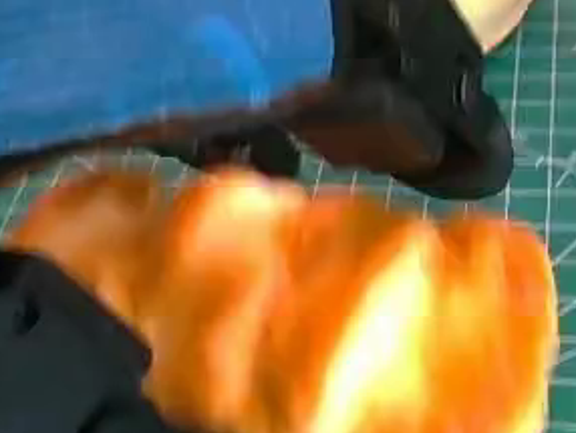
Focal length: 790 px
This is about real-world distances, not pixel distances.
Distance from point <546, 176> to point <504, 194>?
That's roughly 0.011 m.
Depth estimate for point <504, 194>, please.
The camera is 0.187 m from point <504, 194>.
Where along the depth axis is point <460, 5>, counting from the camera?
Maybe 0.190 m.
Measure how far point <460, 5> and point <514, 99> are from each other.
Roughly 0.031 m.
